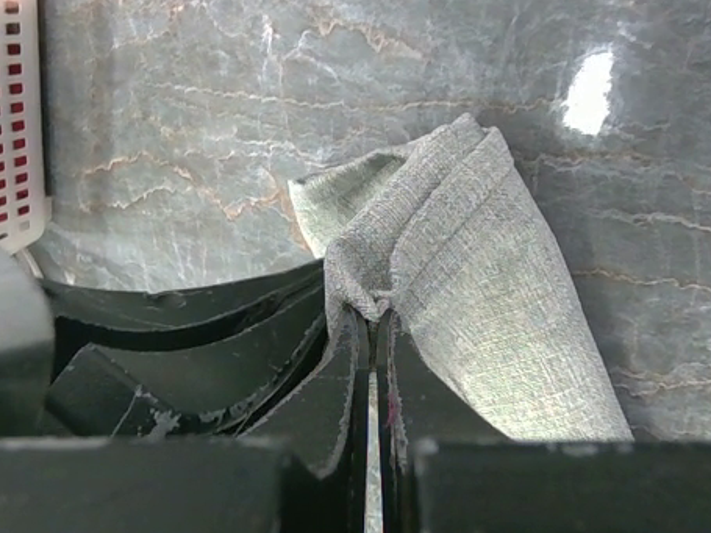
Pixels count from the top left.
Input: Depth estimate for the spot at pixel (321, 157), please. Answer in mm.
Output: 229
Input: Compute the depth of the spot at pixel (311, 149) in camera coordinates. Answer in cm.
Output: 23.1
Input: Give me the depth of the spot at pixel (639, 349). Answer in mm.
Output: 171
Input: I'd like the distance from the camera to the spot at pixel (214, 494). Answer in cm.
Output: 3.4
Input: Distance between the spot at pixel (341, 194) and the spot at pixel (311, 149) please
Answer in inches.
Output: 1.7
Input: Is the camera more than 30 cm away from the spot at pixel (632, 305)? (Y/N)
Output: N
